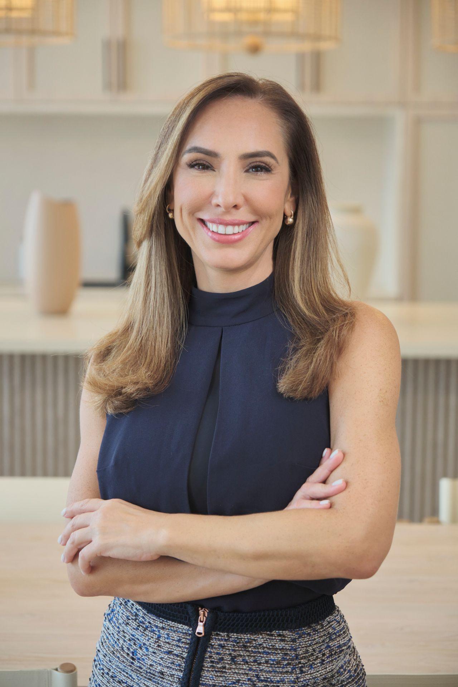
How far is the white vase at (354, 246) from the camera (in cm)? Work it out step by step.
Edge pixels: (343, 204), (364, 300)
Actual size ≈ 34.2 cm
Size in the image = √((364 − 343)² + (300 − 204)²) = 98 px
Focal length ≈ 800 px
Depth = focal length × actual size ÷ size in the image = 800 × 34.2 ÷ 98 = 279.2 cm
